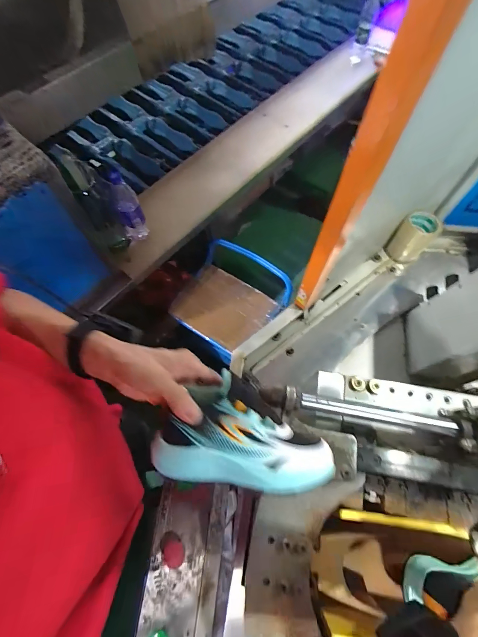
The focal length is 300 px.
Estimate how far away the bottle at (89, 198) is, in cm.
83.3
